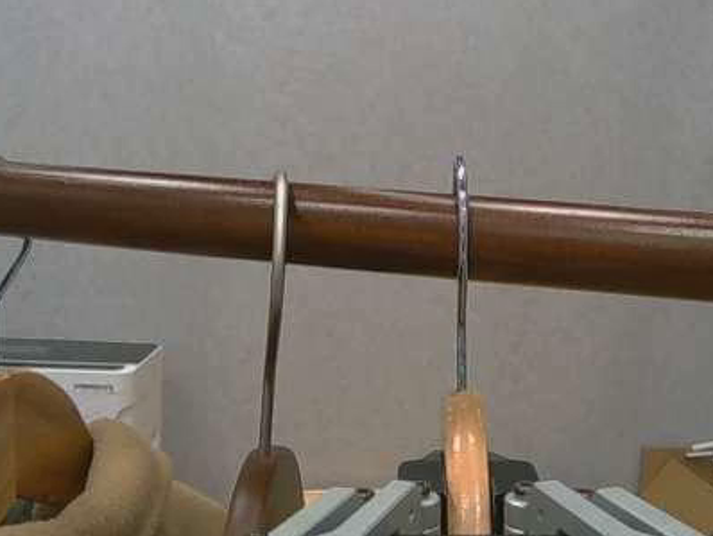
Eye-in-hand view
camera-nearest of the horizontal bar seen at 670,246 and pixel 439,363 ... The horizontal bar seen at 670,246.
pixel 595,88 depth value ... 1.82 m.
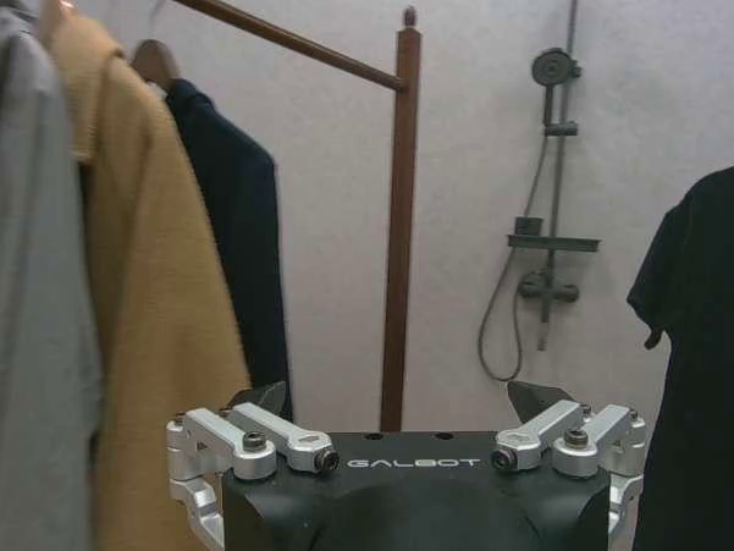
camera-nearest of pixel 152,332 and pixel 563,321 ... Pixel 152,332.
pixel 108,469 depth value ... 0.34 m.
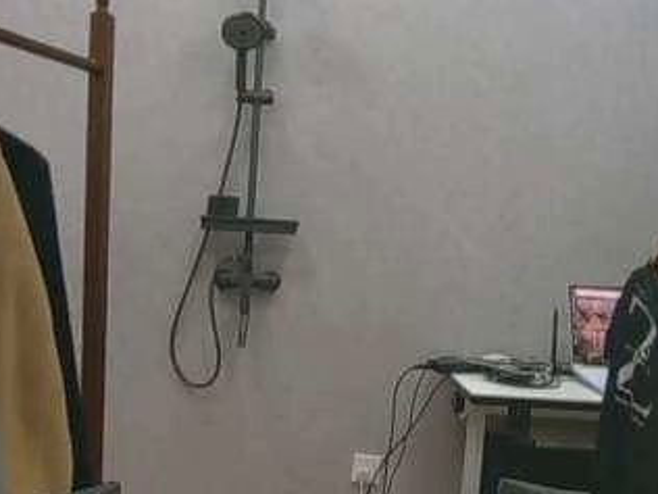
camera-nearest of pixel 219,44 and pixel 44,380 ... Pixel 44,380.
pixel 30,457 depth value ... 1.01 m.
